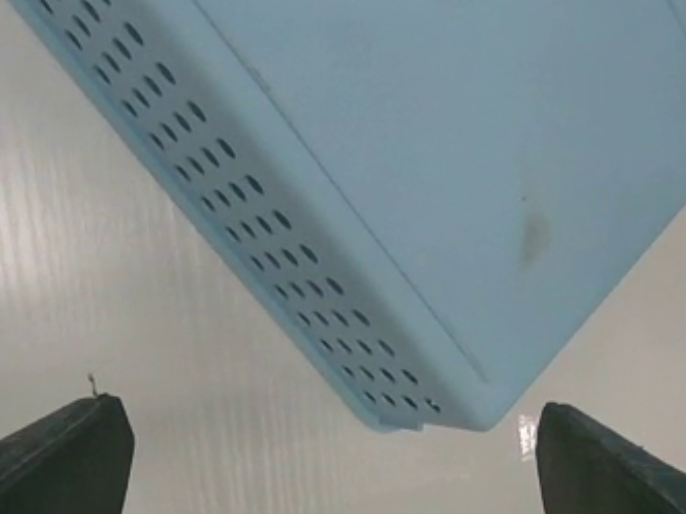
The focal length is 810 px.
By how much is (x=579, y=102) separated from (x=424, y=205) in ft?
0.266

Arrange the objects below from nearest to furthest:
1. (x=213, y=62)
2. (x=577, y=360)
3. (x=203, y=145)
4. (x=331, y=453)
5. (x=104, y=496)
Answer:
1. (x=104, y=496)
2. (x=213, y=62)
3. (x=203, y=145)
4. (x=331, y=453)
5. (x=577, y=360)

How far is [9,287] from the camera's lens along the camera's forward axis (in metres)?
0.294

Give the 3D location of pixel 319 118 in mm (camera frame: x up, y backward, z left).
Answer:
(43, -259, 7)

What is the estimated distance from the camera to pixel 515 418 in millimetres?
390

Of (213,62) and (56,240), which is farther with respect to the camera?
(56,240)

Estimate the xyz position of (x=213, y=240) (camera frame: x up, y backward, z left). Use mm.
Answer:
(6, -324, 51)

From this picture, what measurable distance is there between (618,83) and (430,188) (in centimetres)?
9.8

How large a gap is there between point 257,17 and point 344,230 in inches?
2.74

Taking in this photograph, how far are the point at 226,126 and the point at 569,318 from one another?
0.141 meters

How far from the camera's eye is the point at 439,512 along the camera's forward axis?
368 mm

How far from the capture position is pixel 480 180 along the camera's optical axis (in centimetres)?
28.4

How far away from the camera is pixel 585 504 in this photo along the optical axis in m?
0.118

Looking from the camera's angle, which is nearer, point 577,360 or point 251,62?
point 251,62

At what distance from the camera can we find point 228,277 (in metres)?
0.329

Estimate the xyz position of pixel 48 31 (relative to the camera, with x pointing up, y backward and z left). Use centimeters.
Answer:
(8.1, -30.0, 10.6)

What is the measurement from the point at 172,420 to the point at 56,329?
0.057 metres

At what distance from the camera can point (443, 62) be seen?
0.281m

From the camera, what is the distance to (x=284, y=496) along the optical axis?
1.099 feet

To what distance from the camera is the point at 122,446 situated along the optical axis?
14.5cm

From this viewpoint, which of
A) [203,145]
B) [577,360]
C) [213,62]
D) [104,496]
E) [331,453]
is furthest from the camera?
[577,360]

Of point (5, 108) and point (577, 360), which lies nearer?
point (5, 108)

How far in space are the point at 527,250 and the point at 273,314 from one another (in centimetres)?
10.8
